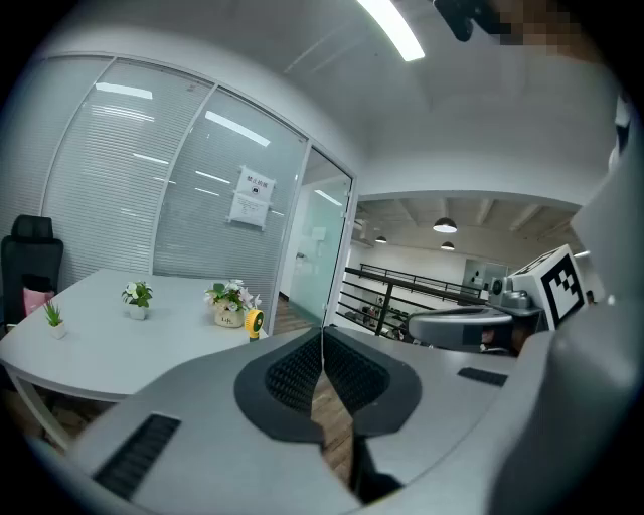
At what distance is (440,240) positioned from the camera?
4219 millimetres

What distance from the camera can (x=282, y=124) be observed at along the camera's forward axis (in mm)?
1219

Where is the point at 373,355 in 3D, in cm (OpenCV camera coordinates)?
(2.7, 5.1, 6.6)

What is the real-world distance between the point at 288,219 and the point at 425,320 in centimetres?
148.6

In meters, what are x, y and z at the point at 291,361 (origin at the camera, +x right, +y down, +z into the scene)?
(-0.015, 0.057, 0.070)

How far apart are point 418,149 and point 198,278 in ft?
9.755

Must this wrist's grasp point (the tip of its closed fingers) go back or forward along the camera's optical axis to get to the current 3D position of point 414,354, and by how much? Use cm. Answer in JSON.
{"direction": "back", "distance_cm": 4.8}

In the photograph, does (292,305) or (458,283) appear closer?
(292,305)

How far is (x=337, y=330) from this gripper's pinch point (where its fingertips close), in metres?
0.013

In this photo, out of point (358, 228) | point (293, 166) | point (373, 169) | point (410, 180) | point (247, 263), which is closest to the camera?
point (247, 263)

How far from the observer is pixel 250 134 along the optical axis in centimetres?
104.5

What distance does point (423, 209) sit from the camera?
3.890 meters

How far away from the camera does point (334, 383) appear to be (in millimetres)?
86

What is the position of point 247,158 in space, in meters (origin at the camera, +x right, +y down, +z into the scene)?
(-0.625, -0.827, 1.090)

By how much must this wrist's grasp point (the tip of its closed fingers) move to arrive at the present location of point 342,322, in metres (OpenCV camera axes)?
(0.342, 1.011, 2.161)

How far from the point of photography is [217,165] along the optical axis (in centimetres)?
94.7

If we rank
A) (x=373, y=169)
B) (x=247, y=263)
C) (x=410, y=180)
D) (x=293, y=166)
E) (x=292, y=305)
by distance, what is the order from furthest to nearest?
(x=292, y=305), (x=373, y=169), (x=410, y=180), (x=293, y=166), (x=247, y=263)

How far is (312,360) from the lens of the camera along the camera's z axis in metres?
0.088

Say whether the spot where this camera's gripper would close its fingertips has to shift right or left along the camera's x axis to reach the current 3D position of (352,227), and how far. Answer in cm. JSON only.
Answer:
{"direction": "right", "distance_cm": 46.7}

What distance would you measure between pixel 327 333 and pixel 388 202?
4717mm

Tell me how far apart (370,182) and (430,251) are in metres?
4.363

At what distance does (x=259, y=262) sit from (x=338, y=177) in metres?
1.716

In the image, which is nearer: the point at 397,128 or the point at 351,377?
the point at 351,377

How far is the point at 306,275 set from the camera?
8.167ft

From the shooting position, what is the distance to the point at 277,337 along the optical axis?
3.46 inches

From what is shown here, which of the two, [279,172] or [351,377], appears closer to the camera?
[351,377]

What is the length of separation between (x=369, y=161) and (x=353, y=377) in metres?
2.752
